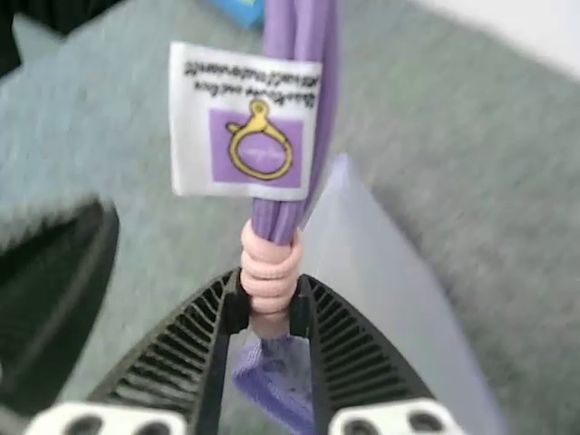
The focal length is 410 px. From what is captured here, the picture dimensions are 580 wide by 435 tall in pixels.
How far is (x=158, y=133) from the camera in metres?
0.44

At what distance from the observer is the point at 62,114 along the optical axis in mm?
467

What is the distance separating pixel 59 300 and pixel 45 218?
1.34 inches

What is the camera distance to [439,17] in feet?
1.56

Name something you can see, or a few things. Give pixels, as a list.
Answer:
- translucent purple pouch (390,273)

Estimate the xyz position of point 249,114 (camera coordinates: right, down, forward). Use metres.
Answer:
(-0.010, -0.021, 0.082)

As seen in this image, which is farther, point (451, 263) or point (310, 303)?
point (451, 263)

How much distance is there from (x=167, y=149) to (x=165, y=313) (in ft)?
0.57

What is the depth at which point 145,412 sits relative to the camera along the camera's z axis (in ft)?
0.23

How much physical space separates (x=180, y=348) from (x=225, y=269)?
0.882ft

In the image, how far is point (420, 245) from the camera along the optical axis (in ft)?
1.15

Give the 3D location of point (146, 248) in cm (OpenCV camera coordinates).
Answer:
(-14.1, 2.8, 37.8)

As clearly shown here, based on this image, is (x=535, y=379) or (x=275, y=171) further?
(x=535, y=379)

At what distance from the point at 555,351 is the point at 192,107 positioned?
1.076ft

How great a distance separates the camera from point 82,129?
45.3 centimetres

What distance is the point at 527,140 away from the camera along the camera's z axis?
1.272ft

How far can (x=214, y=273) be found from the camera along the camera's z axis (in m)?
0.36
